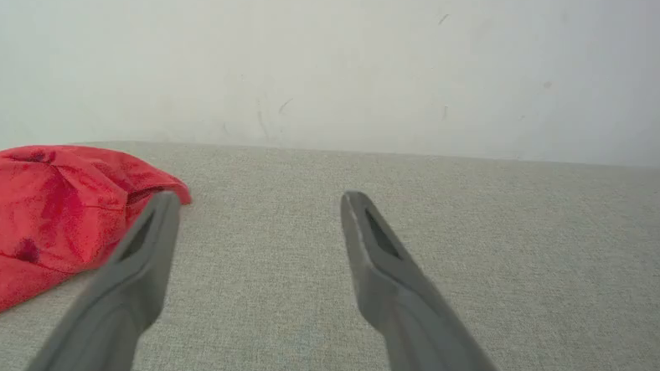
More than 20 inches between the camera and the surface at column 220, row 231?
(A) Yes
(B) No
(B)
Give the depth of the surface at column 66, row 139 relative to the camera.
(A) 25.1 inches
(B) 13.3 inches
(A)
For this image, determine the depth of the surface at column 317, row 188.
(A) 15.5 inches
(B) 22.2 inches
(A)
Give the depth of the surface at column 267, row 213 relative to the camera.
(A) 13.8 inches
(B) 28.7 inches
(A)
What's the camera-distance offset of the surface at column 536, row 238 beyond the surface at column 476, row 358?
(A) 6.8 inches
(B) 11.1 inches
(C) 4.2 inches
(B)
